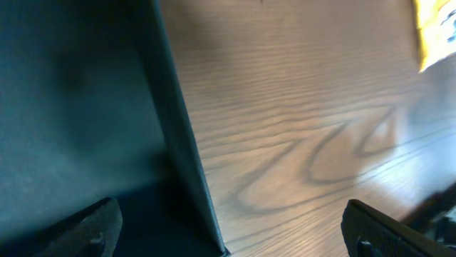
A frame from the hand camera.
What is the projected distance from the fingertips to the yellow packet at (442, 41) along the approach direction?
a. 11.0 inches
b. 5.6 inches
a
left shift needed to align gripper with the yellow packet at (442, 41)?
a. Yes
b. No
b
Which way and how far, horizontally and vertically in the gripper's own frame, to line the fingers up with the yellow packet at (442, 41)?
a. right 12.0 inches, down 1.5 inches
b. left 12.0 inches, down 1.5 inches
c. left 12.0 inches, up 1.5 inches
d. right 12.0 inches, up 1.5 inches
d
